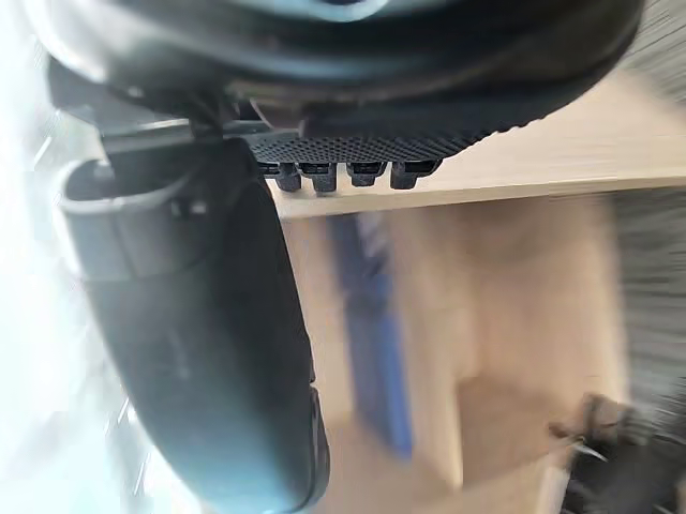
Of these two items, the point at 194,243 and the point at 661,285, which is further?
the point at 661,285

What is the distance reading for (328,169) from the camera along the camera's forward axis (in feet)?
0.373

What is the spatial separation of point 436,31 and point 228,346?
0.184ft

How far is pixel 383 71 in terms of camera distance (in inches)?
1.79

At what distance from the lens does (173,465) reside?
66mm

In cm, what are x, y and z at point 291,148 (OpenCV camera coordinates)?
(-1.3, -2.5, 7.4)

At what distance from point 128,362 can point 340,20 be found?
0.060 metres

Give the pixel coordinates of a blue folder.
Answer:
(369, 322)

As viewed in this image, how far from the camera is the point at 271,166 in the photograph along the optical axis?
100 millimetres

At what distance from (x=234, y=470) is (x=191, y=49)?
0.076m

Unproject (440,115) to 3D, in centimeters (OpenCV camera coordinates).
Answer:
(1.6, -2.5, 5.7)

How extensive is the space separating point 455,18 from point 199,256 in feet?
0.154

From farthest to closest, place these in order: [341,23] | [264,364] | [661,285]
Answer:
[661,285] > [264,364] > [341,23]

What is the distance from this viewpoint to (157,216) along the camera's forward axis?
4.5 centimetres

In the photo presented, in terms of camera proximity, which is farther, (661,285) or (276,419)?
(661,285)

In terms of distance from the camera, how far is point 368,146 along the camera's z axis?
0.073 metres

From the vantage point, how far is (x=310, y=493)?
8.3cm

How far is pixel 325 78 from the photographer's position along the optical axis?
46mm
